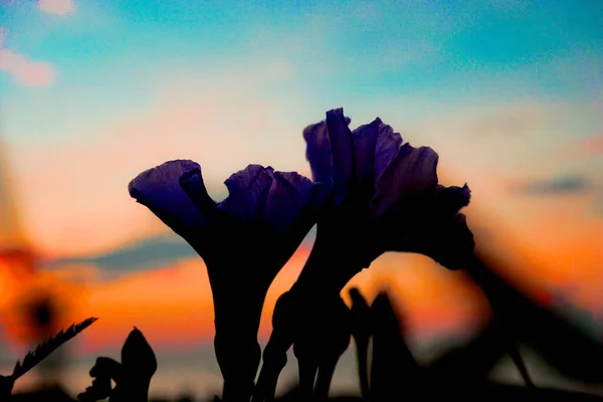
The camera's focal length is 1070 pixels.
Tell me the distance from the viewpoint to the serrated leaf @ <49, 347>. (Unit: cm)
Approximately 20.5 centimeters.
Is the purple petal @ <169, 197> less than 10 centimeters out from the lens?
Nope.
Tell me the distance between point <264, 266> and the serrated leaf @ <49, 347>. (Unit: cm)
Approximately 7.9 centimeters.
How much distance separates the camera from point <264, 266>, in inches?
Approximately 10.8 inches.
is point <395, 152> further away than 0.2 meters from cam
Yep.
